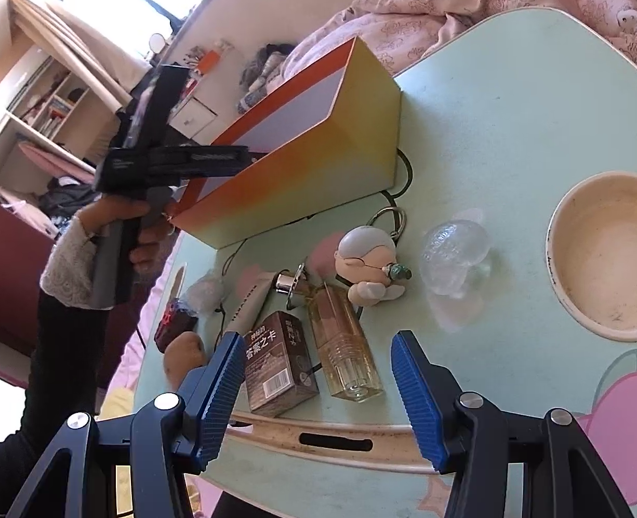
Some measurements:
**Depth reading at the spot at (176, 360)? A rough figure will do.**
approx. 25 centimeters

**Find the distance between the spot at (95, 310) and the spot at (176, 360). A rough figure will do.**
approx. 11 centimeters

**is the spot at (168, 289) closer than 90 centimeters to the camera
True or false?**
true

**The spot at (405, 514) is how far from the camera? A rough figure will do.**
approx. 10 centimeters

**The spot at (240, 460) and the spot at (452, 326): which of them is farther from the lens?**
the spot at (240, 460)

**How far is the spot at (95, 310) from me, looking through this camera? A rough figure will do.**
approx. 26 centimeters

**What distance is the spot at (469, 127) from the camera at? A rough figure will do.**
approx. 18 centimeters

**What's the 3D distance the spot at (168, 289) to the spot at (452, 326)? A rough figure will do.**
approx. 42 centimeters

